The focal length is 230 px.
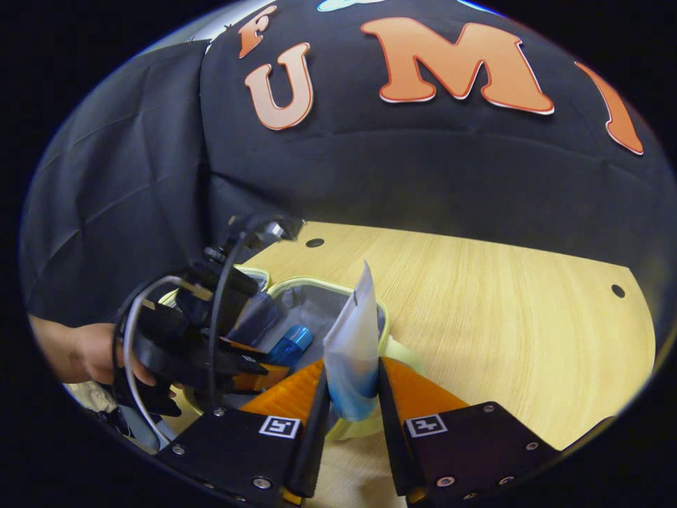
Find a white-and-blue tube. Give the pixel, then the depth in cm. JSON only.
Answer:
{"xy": [353, 346], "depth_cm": 10.0}

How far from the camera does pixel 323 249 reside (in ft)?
2.020

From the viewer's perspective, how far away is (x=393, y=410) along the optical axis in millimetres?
75

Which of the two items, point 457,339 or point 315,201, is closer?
point 457,339

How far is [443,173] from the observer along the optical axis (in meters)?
0.430

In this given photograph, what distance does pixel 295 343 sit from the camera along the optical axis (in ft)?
0.968

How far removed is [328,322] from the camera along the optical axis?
0.365m

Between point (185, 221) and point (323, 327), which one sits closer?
point (323, 327)

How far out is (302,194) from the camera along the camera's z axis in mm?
686

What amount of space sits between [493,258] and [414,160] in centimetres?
31.6

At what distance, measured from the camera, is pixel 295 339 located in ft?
0.985

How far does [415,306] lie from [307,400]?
326 millimetres

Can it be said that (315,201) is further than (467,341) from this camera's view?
Yes

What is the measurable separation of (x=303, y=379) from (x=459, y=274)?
417mm

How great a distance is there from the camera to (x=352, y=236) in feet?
2.128

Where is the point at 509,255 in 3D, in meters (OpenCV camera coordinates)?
(0.414, 0.001, 0.436)

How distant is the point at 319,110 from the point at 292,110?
0.303 ft

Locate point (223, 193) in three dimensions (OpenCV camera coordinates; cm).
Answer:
(-47.2, -27.9, 80.8)
